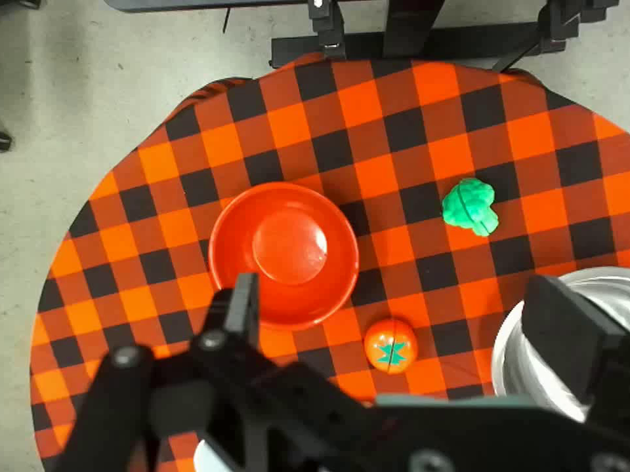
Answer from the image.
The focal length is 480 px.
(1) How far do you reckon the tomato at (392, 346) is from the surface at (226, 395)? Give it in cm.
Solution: Close to 44.7cm.
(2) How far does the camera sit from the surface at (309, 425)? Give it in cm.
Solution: Roughly 8.4cm.
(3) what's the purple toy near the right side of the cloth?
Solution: it's green, not purple, and looks like toy broccoli
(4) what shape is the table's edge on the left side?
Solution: curved, like part of a circle
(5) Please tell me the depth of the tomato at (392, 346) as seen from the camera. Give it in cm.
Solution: The tomato at (392, 346) sits about 53.0cm away.
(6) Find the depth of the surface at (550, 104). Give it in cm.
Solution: Somewhere near 50.3cm.
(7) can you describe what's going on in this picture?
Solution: a dark gripper reaches in over a table covered with a checkered cloth. on the cloth are an empty bowl, a couple of toy vegetables and a shiny metal dish that's partly hidden by the gripper. the floor and some dark metal framework can be seen around the table.
